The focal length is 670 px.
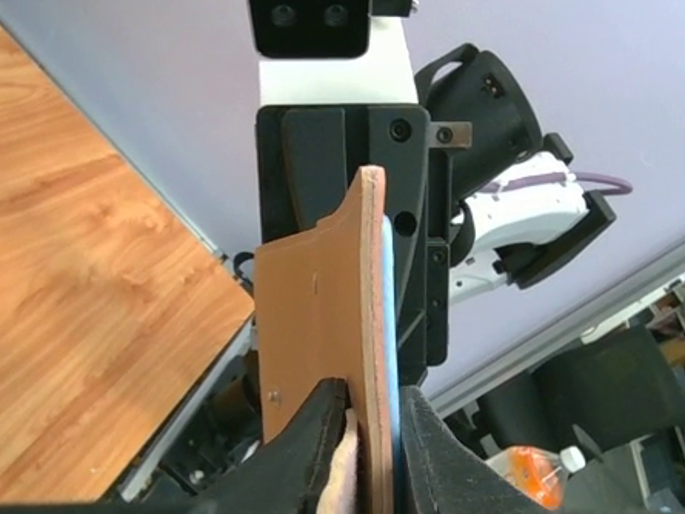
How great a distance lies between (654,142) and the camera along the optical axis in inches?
30.84

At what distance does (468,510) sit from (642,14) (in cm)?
80.0

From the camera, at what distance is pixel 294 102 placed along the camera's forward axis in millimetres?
239

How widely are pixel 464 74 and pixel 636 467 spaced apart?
5.21 m

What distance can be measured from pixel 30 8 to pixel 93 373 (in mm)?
548

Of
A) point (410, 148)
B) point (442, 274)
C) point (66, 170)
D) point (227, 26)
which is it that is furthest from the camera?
point (227, 26)

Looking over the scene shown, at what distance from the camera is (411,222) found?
0.23 m

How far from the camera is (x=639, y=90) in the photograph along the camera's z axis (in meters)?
0.77

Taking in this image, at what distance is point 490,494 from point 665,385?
108.21 inches

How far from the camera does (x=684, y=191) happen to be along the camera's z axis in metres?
0.79

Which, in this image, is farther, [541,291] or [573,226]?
[541,291]

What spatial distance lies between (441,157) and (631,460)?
529.9cm

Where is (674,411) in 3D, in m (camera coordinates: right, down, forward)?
(1.243, 0.577, 2.381)

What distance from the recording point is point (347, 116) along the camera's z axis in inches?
9.16

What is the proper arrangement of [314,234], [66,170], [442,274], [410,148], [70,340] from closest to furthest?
[314,234], [410,148], [442,274], [70,340], [66,170]

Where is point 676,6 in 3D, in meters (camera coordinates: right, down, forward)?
(0.368, -0.275, 0.729)

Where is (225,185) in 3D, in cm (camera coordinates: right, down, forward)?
(-15.9, -9.7, 93.1)

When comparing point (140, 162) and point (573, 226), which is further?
point (140, 162)

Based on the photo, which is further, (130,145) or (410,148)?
(130,145)

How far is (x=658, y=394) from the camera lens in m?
2.47

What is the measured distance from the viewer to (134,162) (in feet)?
3.11

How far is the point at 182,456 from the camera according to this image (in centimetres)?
62.7

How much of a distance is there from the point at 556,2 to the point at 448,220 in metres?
0.60
